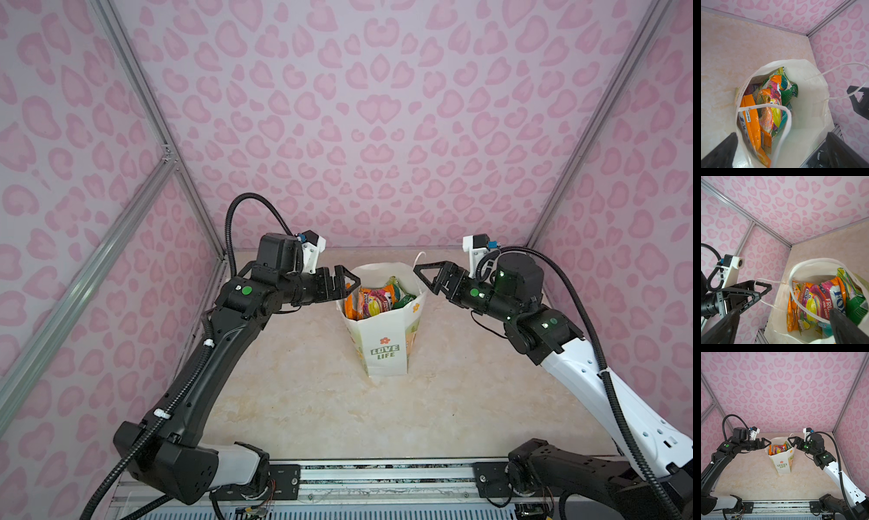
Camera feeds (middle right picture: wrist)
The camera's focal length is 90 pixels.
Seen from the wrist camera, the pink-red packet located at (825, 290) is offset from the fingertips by 113 mm to the right.
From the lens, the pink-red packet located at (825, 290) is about 245 mm away.
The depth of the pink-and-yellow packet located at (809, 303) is 252 mm.
